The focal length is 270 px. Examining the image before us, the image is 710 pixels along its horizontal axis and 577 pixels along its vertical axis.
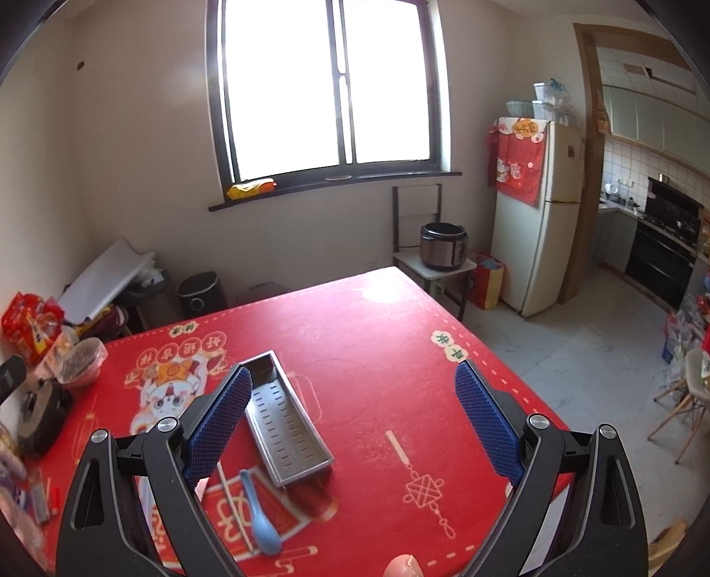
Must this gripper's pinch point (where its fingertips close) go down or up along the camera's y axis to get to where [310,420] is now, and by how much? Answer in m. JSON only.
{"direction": "down", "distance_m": 0.164}

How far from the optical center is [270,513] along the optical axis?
0.296m

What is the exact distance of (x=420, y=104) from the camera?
1.464m

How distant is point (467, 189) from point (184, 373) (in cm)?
193.7

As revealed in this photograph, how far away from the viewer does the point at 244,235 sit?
4.442 feet

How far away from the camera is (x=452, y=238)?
4.439ft

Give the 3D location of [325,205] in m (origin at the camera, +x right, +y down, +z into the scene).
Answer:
(-0.131, -0.487, 1.444)

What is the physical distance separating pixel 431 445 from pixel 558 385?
1.359m

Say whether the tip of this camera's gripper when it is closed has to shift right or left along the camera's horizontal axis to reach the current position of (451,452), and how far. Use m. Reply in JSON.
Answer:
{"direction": "right", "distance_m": 0.161}

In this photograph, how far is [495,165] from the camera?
1.558 metres

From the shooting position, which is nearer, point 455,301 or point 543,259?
point 543,259

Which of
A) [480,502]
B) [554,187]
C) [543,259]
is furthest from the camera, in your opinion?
[543,259]

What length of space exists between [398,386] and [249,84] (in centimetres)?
155.1

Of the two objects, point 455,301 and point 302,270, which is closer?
point 302,270

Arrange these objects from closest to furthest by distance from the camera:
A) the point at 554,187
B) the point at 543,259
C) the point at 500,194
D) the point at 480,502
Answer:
the point at 480,502 → the point at 554,187 → the point at 543,259 → the point at 500,194

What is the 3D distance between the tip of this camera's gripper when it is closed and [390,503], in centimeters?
32.2

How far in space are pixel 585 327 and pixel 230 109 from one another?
2.749 meters

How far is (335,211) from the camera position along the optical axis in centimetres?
147.6

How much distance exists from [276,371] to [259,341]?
120mm

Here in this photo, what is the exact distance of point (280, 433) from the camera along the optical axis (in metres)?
0.423

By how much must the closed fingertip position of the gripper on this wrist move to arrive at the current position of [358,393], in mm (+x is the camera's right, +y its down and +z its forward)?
(15, 149, 366)

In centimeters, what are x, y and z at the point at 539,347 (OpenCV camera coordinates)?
(123.2, 34.0, 145.5)

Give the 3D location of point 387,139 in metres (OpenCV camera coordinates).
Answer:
(0.237, -0.983, 1.524)

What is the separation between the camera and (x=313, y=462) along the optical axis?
373 millimetres

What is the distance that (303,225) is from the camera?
1.452 m

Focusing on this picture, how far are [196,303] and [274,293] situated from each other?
44.8 centimetres

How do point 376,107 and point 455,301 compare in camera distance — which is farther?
point 455,301
